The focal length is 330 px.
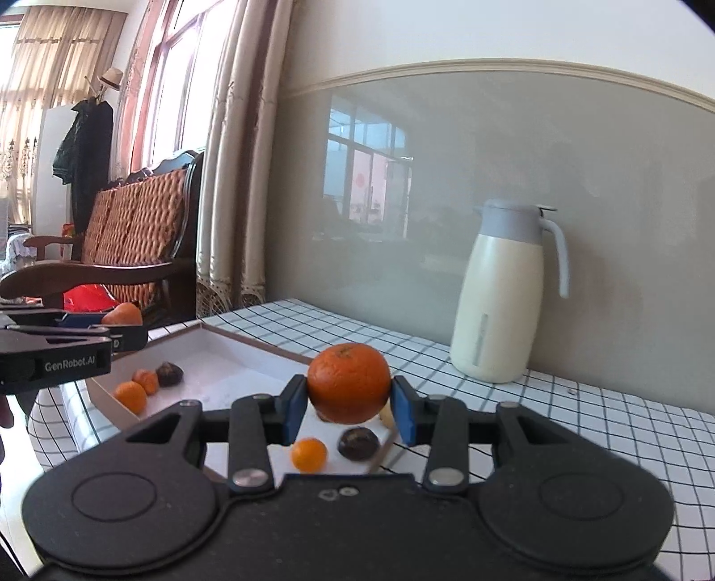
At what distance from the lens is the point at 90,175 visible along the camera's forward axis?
5.409 feet

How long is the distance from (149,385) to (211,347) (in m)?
0.144

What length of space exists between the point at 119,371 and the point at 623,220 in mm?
797

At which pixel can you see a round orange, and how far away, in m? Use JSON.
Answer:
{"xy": [349, 382], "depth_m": 0.131}

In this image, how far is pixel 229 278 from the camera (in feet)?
2.705

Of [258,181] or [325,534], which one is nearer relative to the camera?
[325,534]

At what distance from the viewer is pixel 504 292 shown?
0.450 meters

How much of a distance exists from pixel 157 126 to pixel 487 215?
2005 millimetres

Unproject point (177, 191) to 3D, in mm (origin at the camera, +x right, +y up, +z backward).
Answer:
(-549, 362, -907)

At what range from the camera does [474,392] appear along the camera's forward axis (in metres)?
0.455

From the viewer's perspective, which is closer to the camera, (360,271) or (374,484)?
(374,484)

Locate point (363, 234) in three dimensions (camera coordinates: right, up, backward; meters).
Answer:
(0.026, 0.156, -0.720)

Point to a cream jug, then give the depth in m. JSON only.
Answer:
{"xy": [503, 304], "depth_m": 0.452}

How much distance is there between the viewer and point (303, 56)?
0.747 metres

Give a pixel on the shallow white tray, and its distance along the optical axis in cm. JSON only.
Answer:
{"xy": [233, 358], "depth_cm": 46.7}

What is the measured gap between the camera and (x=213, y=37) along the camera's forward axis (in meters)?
1.127

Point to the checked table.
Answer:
(561,418)

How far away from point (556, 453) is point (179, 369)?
0.433 metres

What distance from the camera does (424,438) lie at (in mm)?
96

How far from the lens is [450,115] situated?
1.838 ft

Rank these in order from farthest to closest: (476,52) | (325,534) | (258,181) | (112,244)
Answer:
1. (112,244)
2. (258,181)
3. (476,52)
4. (325,534)
